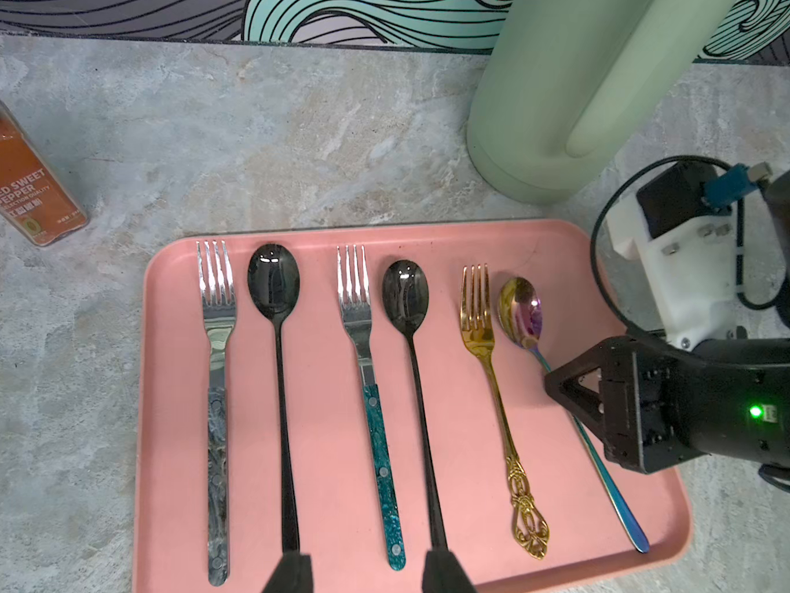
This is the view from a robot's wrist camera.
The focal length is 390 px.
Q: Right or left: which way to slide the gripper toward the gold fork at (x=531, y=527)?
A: right
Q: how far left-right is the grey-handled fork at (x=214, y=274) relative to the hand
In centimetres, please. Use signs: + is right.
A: -12.1
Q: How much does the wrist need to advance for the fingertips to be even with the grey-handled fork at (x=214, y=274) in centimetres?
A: 23.3
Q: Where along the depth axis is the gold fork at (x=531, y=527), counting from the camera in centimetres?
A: 27.5
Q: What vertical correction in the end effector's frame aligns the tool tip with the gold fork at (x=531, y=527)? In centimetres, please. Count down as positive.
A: 14.3
